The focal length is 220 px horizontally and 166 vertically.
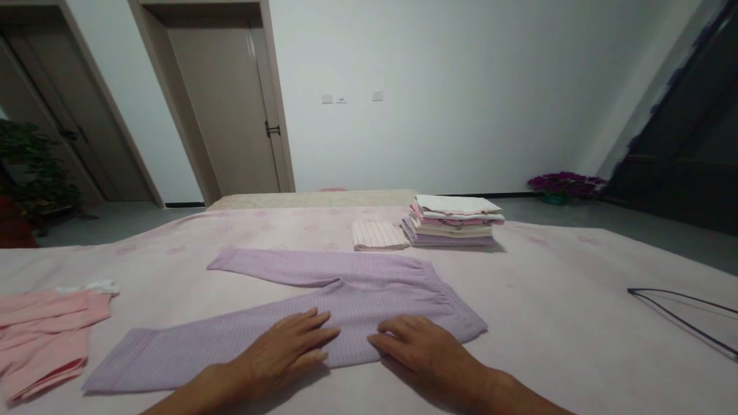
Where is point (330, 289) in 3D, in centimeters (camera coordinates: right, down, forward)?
(-8.1, 21.9, 44.2)

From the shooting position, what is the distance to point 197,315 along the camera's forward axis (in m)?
0.364

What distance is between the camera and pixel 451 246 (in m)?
0.637

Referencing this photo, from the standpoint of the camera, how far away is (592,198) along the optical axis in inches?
91.80

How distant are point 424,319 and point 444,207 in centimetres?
34.8

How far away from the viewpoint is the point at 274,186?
217.0cm

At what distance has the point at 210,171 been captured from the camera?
5.870 feet

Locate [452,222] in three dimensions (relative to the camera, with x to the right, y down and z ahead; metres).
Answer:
(0.204, 0.049, 0.592)

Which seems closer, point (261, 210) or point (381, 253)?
point (381, 253)

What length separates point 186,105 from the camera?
57.03 inches

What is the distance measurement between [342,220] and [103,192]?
9.186 feet

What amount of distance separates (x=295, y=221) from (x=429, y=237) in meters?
0.450

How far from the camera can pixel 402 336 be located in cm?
31.8

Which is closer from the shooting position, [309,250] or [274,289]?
[274,289]

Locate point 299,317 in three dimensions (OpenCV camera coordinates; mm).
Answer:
(-123, 253, 374)

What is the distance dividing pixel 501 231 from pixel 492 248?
0.192 meters

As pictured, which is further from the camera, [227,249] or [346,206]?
[346,206]

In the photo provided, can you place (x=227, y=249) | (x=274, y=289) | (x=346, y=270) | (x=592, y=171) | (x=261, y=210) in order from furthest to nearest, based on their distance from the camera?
(x=592, y=171) → (x=261, y=210) → (x=227, y=249) → (x=346, y=270) → (x=274, y=289)

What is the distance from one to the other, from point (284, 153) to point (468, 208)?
1699 mm

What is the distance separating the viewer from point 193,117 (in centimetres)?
152.6

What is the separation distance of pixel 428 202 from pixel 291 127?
2919 millimetres

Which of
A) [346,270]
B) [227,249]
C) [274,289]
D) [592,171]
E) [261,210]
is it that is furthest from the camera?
[592,171]

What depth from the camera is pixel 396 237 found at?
0.651m
